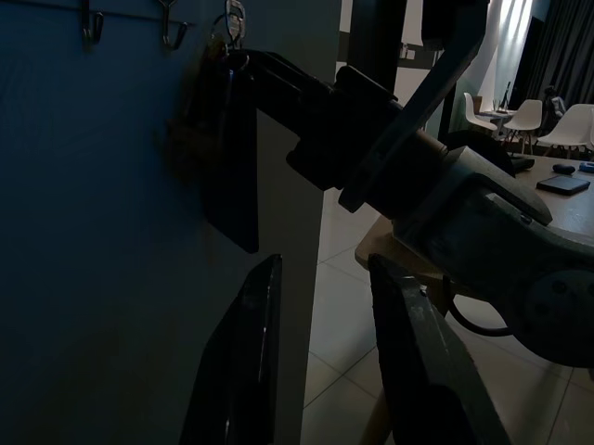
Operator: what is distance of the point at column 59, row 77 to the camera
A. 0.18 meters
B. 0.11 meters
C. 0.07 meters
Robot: A.
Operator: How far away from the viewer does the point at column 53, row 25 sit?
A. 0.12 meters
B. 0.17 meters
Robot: B.
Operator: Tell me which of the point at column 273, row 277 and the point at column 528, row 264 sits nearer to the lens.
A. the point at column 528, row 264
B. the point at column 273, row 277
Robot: B.
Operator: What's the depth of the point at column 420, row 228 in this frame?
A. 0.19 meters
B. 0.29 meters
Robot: A.
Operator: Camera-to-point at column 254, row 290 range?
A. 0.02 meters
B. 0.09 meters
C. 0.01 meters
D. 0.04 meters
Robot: B.
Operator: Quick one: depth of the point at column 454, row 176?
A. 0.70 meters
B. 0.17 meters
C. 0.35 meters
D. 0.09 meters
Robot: B.
